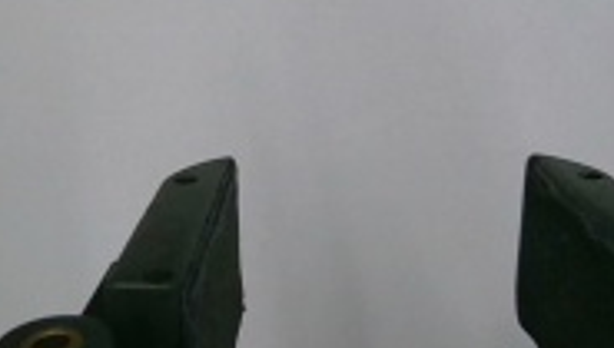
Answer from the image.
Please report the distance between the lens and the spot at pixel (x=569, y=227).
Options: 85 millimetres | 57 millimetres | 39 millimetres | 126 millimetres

85 millimetres

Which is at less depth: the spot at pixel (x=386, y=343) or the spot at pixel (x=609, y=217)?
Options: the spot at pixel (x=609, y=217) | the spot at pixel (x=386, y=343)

the spot at pixel (x=609, y=217)

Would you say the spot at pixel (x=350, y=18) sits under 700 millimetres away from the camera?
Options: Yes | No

Yes

